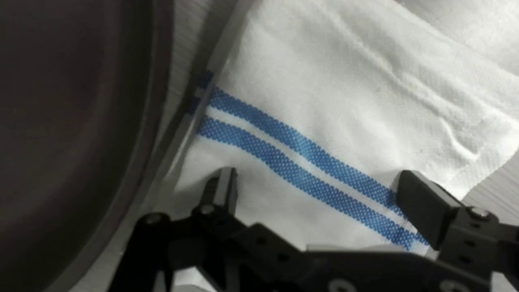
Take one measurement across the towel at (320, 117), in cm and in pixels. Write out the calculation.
Real size ≈ 17.0 cm
Opposite edges: (198, 86), (501, 165)
Apparent size = √((501 − 198)² + (165 − 86)²) = 313 px
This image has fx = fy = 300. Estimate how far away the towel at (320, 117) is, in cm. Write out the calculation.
Distance from the camera = focal length × real size / apparent size = 300 × 17.0 / 313 = 16.3 cm
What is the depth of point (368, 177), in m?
0.159
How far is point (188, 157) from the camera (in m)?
0.151
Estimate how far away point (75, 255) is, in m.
0.116
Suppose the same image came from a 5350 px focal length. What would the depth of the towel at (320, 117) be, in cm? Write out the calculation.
Distance from the camera = focal length × real size / apparent size = 5350 × 17.0 / 313 = 290.6 cm
